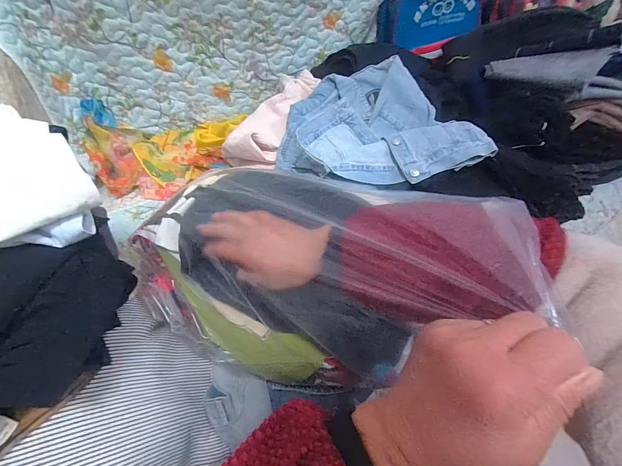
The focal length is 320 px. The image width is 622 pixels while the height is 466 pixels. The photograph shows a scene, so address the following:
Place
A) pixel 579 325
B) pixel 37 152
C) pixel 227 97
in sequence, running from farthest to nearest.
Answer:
1. pixel 227 97
2. pixel 37 152
3. pixel 579 325

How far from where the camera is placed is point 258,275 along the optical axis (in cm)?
35.7

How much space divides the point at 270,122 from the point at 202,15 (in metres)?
0.24

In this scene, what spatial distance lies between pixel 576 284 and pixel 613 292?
0.057 ft

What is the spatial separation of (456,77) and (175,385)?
881 mm

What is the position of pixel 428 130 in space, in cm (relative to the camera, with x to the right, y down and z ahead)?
(24.6, -21.6, 67.9)

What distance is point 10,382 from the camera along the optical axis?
0.23 m

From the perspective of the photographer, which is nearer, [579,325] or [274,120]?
[579,325]

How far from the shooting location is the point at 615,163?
0.78 metres

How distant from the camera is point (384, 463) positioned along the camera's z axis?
0.17 metres

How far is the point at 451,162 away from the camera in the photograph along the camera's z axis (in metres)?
0.63

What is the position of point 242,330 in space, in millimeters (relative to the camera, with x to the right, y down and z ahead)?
(-85, 120, 400)

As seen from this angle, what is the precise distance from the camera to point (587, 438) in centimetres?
17.7

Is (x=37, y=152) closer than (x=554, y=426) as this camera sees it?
No

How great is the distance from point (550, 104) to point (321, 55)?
0.52 meters

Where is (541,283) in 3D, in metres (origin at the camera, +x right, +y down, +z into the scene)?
(0.144, 0.031, 0.201)

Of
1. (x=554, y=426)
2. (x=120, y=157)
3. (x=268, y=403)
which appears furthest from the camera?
(x=120, y=157)

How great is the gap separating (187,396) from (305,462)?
29.5 centimetres

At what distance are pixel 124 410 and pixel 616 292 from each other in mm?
429

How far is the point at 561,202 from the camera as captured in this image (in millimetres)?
599

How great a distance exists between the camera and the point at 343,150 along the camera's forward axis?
67.7 cm

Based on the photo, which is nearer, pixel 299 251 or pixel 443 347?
pixel 443 347

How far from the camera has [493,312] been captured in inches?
8.00
